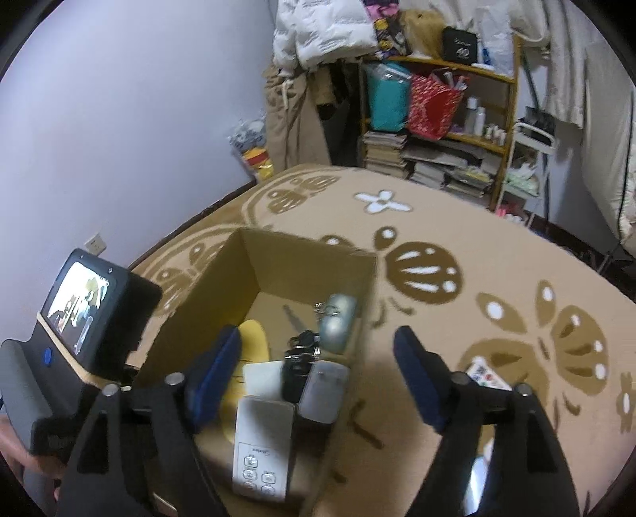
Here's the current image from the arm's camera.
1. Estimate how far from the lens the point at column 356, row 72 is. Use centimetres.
About 91.5cm
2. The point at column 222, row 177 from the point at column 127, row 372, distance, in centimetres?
About 124.8cm
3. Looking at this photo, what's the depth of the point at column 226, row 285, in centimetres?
About 23.7cm
